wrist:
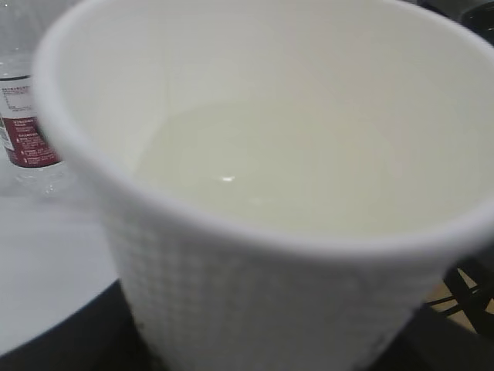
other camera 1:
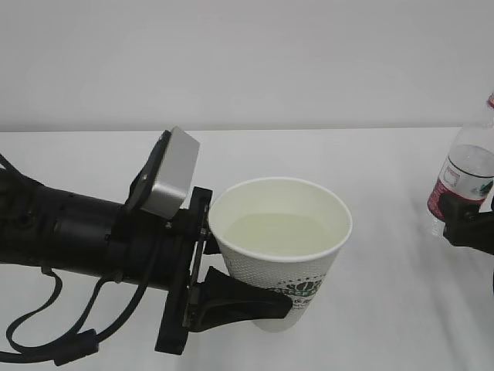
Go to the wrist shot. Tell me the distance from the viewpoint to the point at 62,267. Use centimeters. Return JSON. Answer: {"answer_cm": 32.7}
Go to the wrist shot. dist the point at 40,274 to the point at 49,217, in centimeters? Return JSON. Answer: {"answer_cm": 7.0}
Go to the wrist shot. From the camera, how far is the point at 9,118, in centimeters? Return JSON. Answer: {"answer_cm": 38.7}
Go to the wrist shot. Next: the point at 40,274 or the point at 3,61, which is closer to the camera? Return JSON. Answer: {"answer": "point at 40,274"}
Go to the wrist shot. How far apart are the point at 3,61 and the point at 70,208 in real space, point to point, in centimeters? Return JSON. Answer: {"answer_cm": 17.0}
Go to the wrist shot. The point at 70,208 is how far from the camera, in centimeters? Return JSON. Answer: {"answer_cm": 38.3}
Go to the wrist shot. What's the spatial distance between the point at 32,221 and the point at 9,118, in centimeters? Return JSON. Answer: {"answer_cm": 11.1}
